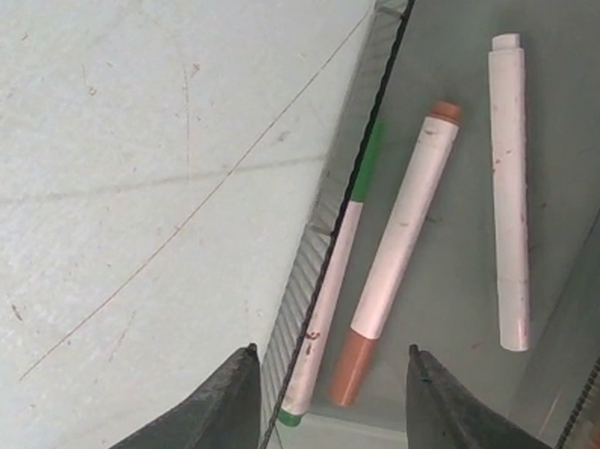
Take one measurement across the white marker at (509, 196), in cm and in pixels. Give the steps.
Physical span ~ 12.1 cm
Edges: (505, 35), (513, 349)
Span in the image = sqrt((513 - 505)**2 + (349 - 35)**2) = 314 px
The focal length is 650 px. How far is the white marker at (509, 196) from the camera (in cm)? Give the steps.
Distance = focal length * physical span / span in the image = 650 * 12.1 / 314 = 25.0 cm
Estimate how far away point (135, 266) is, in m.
0.246
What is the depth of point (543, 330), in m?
0.284
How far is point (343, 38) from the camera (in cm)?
23.9
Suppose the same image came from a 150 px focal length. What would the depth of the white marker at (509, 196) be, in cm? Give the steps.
Distance = focal length * physical span / span in the image = 150 * 12.1 / 314 = 5.8 cm
